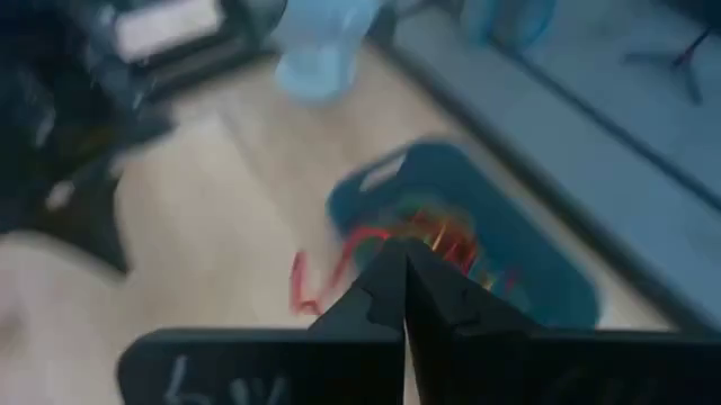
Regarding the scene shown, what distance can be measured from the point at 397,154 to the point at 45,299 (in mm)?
349

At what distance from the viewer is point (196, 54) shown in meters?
0.476

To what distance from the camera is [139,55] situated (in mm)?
464

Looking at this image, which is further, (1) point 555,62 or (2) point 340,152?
(1) point 555,62

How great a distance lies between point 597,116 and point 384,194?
1627 mm

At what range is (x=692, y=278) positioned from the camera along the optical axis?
121.1 cm

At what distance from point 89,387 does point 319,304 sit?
198mm

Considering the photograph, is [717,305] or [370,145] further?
[717,305]

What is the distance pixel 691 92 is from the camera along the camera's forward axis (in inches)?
65.52

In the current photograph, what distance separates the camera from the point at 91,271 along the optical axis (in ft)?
1.133

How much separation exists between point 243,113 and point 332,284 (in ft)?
0.827

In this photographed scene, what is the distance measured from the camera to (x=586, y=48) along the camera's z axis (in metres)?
1.812

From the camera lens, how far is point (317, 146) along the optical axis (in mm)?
442

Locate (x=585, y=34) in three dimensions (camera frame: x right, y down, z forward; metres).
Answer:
(1.176, -0.879, 1.872)

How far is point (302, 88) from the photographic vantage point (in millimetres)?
479

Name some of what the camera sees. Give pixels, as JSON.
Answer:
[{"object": "blurred red band", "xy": [340, 263]}]

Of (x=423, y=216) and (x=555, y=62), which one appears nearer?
(x=423, y=216)

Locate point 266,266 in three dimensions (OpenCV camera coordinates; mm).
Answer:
(-91, 62, 359)
